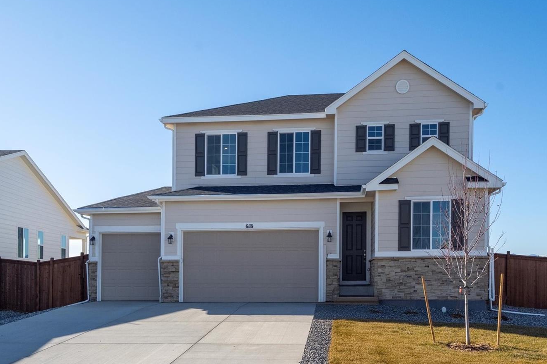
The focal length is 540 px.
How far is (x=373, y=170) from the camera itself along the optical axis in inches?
678

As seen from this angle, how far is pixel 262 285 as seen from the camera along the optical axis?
16.5 meters

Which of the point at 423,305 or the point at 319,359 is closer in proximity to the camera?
the point at 319,359

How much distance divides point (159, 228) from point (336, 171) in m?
6.02

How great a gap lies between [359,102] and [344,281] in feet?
19.0

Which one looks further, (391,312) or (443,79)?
(443,79)

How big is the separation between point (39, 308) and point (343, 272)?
9.47m

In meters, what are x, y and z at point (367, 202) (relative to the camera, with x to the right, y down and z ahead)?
(2.98, 0.65, 17.08)

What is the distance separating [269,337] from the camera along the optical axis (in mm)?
10972

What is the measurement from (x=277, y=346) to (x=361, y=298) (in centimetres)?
575

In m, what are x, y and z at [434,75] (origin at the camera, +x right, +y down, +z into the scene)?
(5.02, -3.31, 16.78)

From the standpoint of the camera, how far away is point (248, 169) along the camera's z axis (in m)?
18.1

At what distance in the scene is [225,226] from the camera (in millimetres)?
16792

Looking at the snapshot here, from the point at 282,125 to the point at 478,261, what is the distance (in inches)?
295

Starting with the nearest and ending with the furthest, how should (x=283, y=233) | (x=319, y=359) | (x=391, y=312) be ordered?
1. (x=319, y=359)
2. (x=391, y=312)
3. (x=283, y=233)

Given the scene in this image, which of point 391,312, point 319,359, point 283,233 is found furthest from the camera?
point 283,233

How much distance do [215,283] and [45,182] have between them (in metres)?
12.5

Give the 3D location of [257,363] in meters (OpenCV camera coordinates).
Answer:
(-0.27, 3.04, 8.97)

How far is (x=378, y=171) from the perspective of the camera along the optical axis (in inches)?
676

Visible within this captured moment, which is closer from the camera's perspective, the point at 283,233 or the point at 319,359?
the point at 319,359

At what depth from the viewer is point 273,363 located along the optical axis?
8.96 meters

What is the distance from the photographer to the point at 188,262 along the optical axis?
16926 millimetres

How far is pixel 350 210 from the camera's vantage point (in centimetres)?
1727
